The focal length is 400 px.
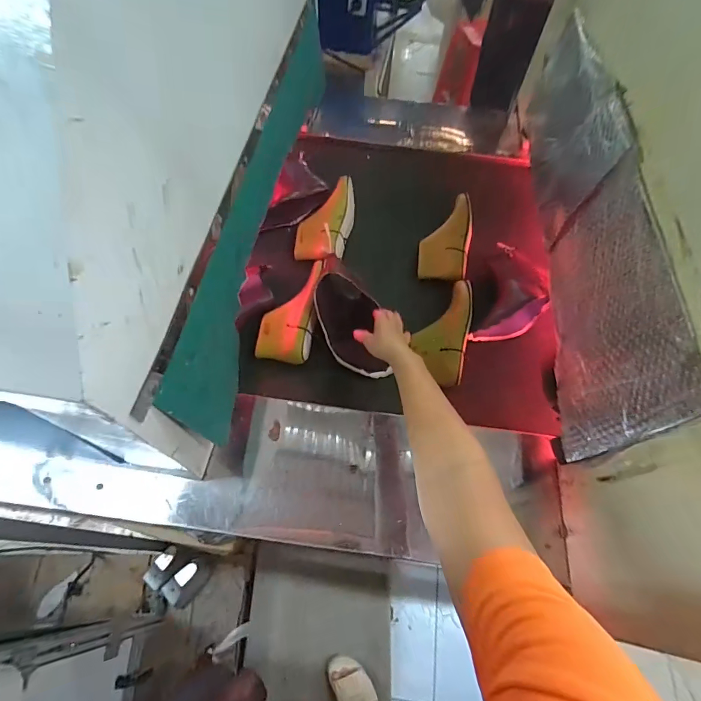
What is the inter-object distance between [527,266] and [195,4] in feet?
2.65

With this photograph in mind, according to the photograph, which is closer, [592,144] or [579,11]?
[592,144]

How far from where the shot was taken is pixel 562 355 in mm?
673

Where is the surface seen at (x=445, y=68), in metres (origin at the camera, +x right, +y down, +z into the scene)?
(0.554, -1.643, 2.348)

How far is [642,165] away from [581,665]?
2.064ft

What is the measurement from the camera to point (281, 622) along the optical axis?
115.6cm

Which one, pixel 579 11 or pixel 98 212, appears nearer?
pixel 98 212

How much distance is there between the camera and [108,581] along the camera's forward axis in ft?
3.84

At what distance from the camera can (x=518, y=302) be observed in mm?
804

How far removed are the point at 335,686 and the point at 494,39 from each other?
2182 mm

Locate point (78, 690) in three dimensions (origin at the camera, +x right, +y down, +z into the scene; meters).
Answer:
(-0.507, 0.633, 0.751)

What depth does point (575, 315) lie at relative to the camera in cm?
65.5

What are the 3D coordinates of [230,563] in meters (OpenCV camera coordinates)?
(-0.345, 0.611, 1.158)

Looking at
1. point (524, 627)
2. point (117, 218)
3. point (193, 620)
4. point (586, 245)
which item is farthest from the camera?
point (193, 620)

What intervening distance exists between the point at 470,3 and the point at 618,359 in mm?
1533

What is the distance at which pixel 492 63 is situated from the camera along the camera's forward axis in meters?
1.55

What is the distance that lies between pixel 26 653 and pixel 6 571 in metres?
0.66

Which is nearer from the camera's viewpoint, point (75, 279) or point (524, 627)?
point (524, 627)

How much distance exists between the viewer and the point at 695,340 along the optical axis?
1.439 feet

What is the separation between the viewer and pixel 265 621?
1160mm

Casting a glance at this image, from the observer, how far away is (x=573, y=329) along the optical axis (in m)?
0.66

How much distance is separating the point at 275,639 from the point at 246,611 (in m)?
0.11

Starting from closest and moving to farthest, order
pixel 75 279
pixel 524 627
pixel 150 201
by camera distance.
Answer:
pixel 524 627, pixel 75 279, pixel 150 201
